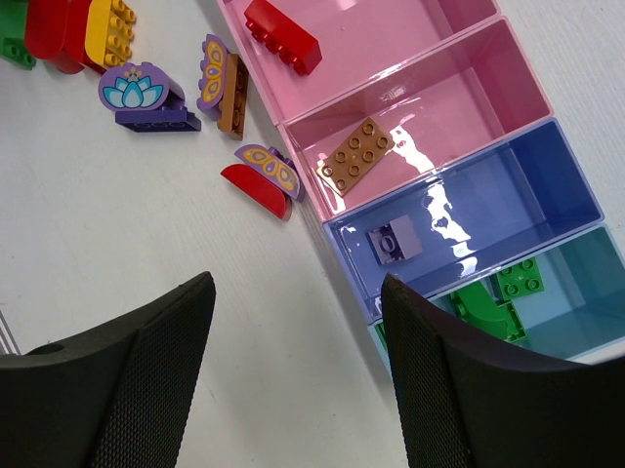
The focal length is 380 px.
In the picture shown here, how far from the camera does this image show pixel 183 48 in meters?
0.346

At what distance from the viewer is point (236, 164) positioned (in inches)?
12.18

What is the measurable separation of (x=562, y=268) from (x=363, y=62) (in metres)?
0.237

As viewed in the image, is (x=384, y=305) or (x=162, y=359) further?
(x=384, y=305)

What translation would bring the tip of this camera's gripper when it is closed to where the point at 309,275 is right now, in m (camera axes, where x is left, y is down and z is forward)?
(-0.003, 0.015, 0.186)

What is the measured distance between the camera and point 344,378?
333 millimetres

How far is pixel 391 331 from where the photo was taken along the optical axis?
0.131 meters

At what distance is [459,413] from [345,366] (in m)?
0.271

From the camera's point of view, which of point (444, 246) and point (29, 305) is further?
point (29, 305)

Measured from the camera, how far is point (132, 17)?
345 mm

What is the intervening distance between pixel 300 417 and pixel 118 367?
0.293 meters

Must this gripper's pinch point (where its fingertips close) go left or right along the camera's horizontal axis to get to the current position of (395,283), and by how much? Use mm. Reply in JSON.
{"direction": "right", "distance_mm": 35}

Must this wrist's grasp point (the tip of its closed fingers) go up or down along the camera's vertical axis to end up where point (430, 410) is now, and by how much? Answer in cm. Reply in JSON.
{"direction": "down", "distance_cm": 2.4}

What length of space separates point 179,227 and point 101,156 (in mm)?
102

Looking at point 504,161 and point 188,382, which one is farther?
point 504,161

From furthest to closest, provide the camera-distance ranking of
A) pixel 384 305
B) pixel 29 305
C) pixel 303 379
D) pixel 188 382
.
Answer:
pixel 29 305 → pixel 303 379 → pixel 384 305 → pixel 188 382

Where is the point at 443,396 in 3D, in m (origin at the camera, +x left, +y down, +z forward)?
(-0.028, 0.033, 0.081)

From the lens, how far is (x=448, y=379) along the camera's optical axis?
7.8 cm

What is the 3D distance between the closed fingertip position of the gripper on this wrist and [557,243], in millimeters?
189

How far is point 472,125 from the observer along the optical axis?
1.036 ft

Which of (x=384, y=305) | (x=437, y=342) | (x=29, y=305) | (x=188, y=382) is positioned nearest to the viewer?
(x=437, y=342)

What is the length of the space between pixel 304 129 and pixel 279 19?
0.318 ft

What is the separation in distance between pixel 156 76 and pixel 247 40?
3.24 inches

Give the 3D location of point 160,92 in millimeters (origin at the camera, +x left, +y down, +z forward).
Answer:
(127, -123, 316)

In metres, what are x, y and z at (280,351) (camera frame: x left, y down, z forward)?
(0.028, 0.099, 0.339)

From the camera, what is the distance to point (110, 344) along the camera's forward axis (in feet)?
0.259

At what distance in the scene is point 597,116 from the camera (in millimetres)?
309
